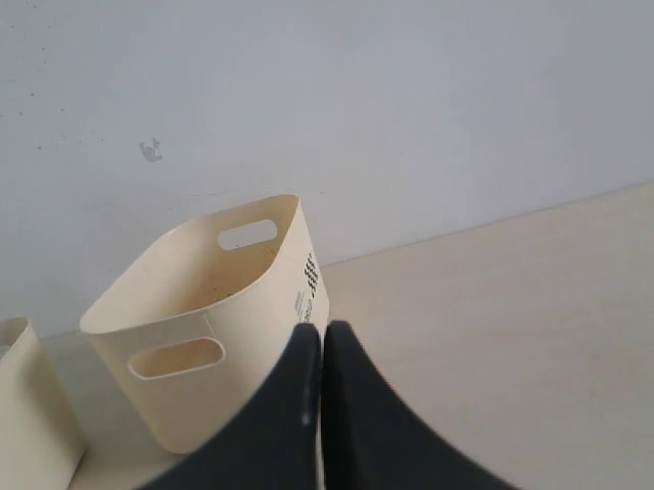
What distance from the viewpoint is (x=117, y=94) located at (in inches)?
24.48

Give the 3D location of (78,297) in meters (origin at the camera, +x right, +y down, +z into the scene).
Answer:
(-0.367, 0.112, 0.755)

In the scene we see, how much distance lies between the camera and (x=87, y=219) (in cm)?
69.8

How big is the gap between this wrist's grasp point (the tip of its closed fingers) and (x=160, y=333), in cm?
28.2

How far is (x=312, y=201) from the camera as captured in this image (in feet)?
2.182

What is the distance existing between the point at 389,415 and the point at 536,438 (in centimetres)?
32.1

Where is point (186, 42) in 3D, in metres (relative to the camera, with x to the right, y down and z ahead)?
(-0.161, -0.210, 0.589)

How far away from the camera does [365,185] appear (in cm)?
65.1

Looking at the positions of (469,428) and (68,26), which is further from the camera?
(68,26)

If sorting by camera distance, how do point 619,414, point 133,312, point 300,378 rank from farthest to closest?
point 133,312 → point 619,414 → point 300,378

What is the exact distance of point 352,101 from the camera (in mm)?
606

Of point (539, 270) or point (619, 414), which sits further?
point (539, 270)

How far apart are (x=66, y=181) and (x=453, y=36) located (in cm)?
52.2

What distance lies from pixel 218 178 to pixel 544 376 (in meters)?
0.445

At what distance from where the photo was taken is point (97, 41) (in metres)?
0.596

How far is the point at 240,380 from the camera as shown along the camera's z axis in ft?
1.282

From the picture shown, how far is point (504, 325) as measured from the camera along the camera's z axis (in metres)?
0.466

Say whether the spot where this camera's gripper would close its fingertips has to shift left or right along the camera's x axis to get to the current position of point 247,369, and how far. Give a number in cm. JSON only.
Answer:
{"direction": "left", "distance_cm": 5.9}

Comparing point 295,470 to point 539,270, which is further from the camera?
point 539,270

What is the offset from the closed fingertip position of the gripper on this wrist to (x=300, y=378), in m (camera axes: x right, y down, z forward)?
(-0.004, -0.005, -0.031)

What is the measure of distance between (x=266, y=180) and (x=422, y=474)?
0.607m

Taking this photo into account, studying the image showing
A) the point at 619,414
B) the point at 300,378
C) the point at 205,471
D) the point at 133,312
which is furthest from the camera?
the point at 133,312

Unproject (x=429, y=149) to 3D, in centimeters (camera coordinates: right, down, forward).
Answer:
(12.9, -9.1, 62.5)

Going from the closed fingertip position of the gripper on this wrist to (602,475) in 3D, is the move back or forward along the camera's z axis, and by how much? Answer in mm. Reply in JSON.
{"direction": "forward", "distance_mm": 186}

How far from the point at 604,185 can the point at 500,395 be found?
0.367 m

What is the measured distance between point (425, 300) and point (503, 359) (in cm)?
13.1

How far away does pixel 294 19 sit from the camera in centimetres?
57.0
